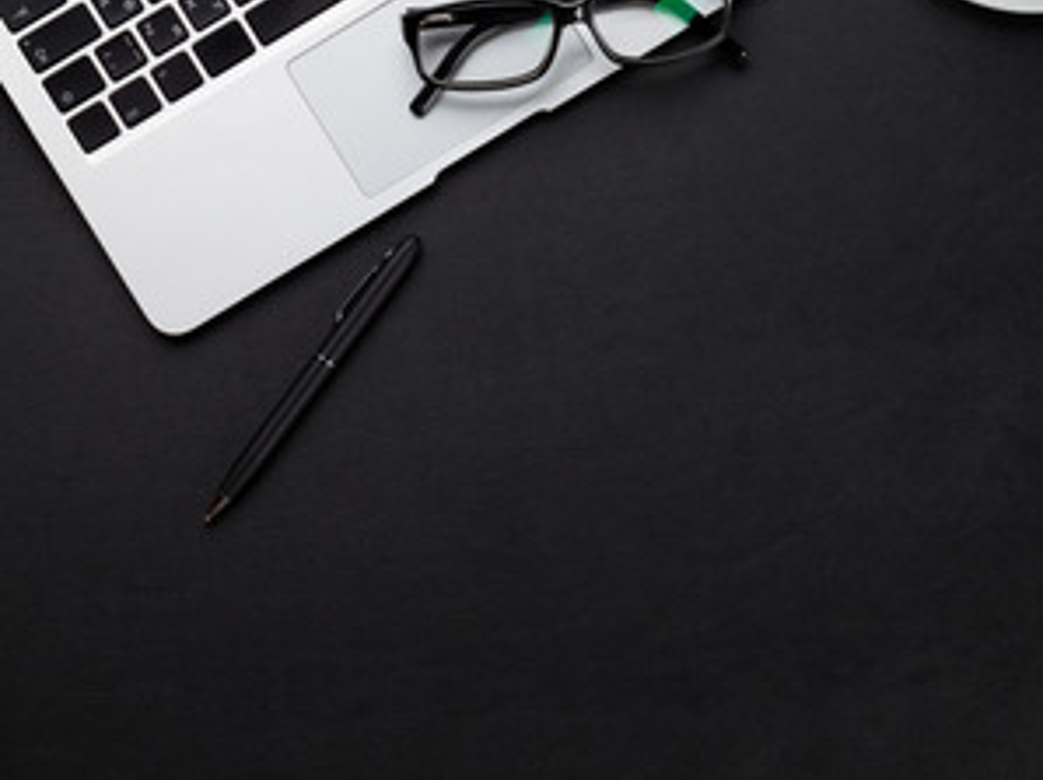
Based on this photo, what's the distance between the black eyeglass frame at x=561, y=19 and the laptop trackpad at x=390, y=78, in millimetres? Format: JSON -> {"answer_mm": 74}
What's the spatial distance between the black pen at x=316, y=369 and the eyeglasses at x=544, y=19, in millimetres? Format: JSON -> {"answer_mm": 169}
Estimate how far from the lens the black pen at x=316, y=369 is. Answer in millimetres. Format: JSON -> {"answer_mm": 1048}
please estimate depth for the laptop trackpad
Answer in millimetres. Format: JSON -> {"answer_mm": 1036}
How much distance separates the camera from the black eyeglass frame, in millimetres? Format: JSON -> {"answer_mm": 1024}
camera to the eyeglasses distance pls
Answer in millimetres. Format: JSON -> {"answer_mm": 1030}
